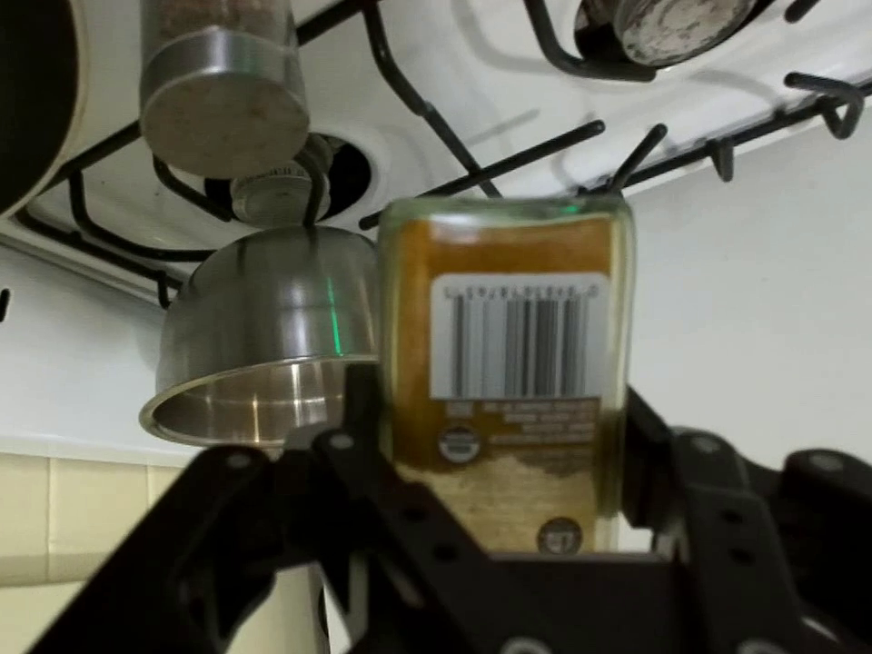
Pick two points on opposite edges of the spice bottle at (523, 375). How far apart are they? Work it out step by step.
Physical size ≈ 4.8 cm
Endpoints: (383, 377), (624, 374)
Apparent size = sqrt((624 - 383)^2 + (377 - 374)^2) = 241 px
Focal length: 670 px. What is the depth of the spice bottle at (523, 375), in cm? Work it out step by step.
Depth = focal length * physical size / apparent size = 670 * 4.8 / 241 = 13.3 cm
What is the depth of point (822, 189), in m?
0.412
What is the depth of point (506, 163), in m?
0.379
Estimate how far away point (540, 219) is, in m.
0.130
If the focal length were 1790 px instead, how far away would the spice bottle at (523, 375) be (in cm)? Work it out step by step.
Depth = focal length * physical size / apparent size = 1790 * 4.8 / 241 = 35.7 cm
